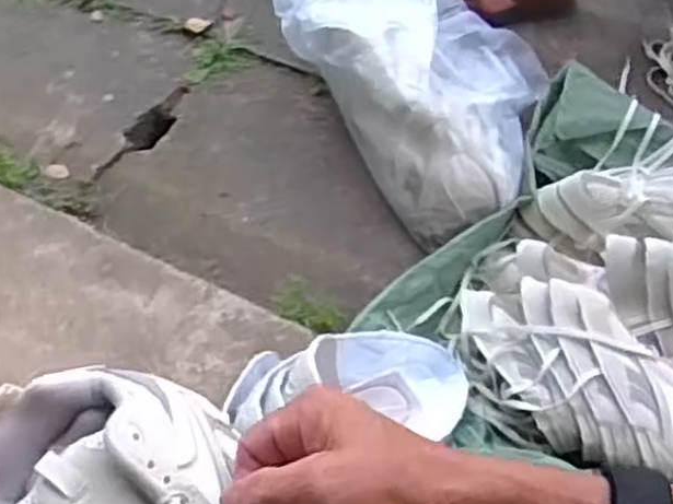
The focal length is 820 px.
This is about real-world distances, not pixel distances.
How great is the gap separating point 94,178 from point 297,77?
0.348m

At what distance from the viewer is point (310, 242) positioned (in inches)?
41.08

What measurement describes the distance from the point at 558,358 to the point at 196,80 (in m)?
0.713

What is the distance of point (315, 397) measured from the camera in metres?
0.365

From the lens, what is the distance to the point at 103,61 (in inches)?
50.62

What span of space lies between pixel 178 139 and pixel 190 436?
83.6 cm

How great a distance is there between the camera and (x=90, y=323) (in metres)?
0.956

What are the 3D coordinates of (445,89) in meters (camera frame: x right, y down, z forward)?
(0.147, -0.220, 1.093)

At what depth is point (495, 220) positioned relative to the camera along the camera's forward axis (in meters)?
1.004

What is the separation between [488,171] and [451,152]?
0.168 feet

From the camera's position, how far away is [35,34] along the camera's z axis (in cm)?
132.7

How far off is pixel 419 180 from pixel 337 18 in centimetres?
27.9

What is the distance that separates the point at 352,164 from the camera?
1126mm

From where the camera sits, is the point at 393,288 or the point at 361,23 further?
the point at 361,23

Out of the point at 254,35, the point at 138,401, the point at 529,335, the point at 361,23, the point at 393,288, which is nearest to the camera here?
the point at 138,401

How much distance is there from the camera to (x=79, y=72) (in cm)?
127.0

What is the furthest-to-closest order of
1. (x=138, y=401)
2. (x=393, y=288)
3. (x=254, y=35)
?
(x=254, y=35) > (x=393, y=288) > (x=138, y=401)

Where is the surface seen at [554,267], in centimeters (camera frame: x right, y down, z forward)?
(23.7, 1.6, 90.4)

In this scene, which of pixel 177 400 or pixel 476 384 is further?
pixel 476 384

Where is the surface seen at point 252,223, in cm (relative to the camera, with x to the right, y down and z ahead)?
(-11.1, -3.8, 107.2)

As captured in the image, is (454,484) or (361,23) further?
(361,23)

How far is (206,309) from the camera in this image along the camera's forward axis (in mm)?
972

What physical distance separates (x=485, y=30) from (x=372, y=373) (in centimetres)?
53.8
